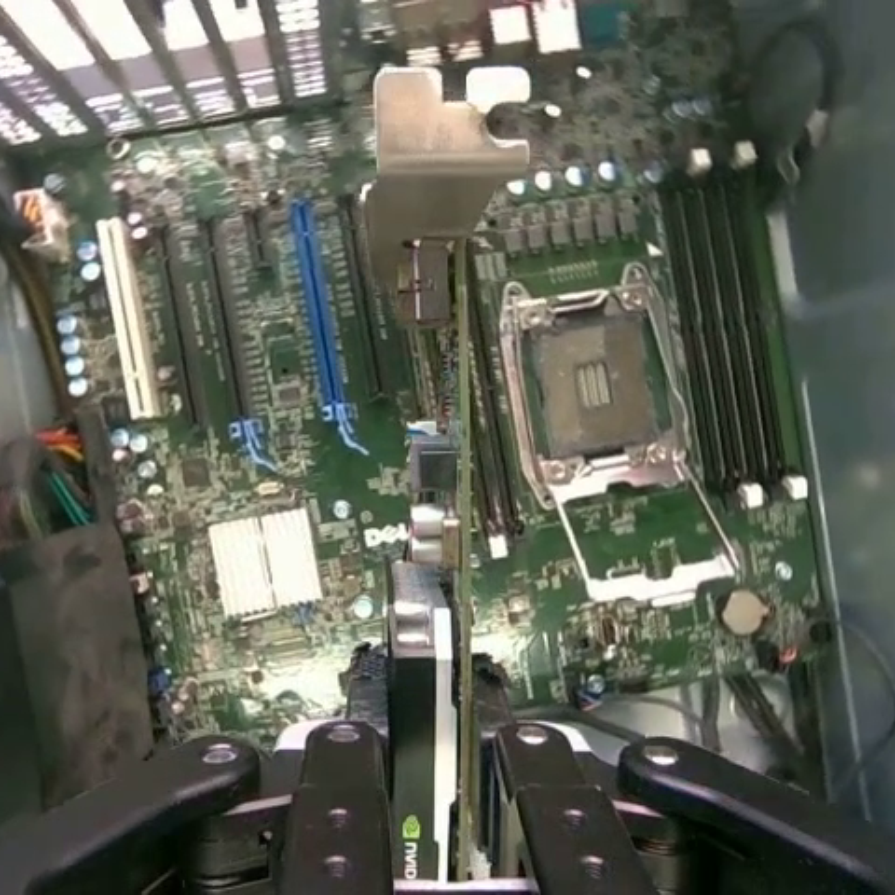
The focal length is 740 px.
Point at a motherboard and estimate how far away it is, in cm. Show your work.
Pixel: (642, 558)
Edges: (108, 433), (777, 322)
Size in the image = sqrt((777 - 108)^2 + (433 - 322)^2) = 678 px
Real size: about 30.4 cm
Distance from the camera = focal length * real size / size in the image = 740 * 30.4 / 678 = 33.2 cm
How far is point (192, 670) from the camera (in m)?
0.330
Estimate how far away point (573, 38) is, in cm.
29.8
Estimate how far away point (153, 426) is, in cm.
32.5
